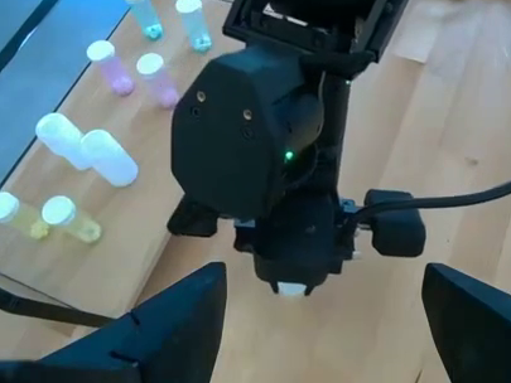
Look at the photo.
Of the pink bottle at (101,54) and the small bottle at (62,214), the object with the larger distance to the gripper's fingertips is the pink bottle.
In image terms, the vertical direction the bluish-white cap at (3,202) must move to reach the pink bottle at (101,54) is up.
Moving the pink bottle at (101,54) over to the bluish-white cap at (3,202) requires a horizontal shift in the frame to the left.
